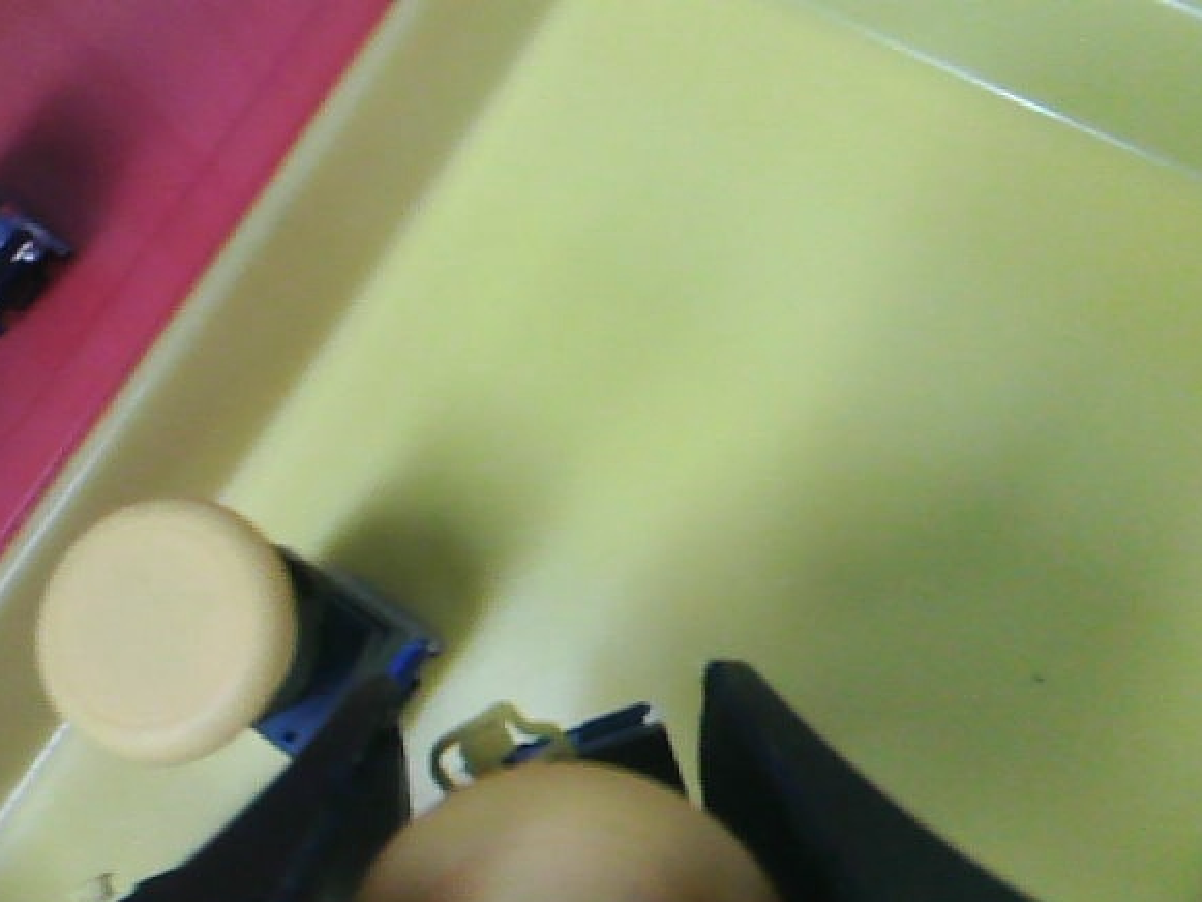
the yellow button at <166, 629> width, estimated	3.8cm
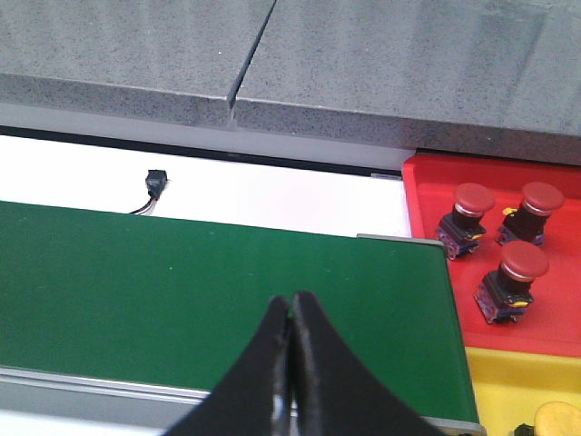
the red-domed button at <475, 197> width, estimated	3.6cm
